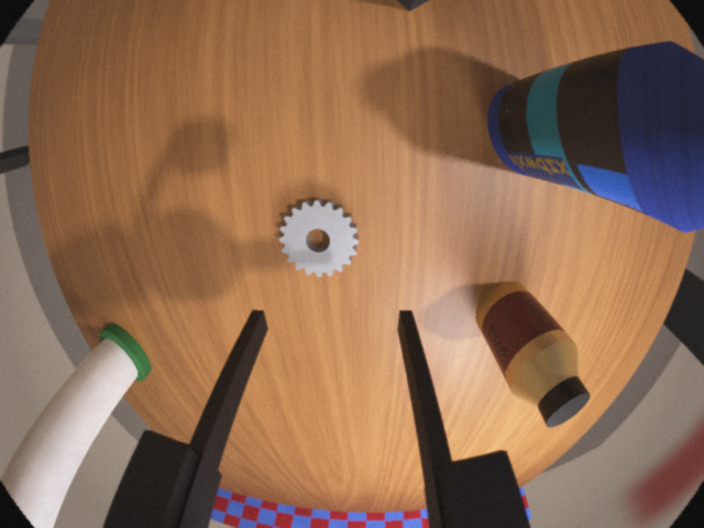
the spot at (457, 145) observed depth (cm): 14
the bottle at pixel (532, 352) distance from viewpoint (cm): 11
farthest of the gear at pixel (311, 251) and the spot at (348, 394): spot at (348, 394)
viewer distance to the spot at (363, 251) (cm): 17
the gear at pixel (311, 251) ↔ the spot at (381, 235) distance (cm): 4
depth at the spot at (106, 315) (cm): 22
